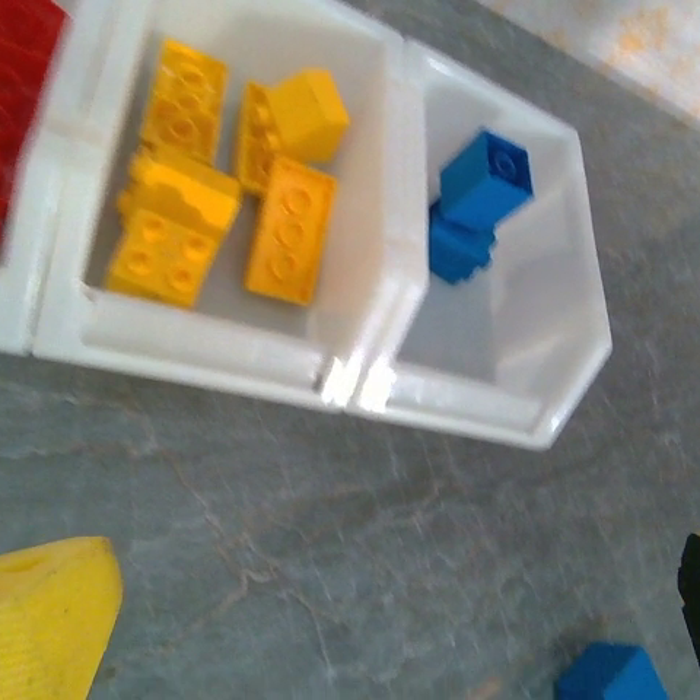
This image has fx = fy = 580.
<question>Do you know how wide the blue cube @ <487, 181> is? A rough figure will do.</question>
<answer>5 centimetres</answer>
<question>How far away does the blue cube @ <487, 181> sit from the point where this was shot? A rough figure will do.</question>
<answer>28 centimetres</answer>
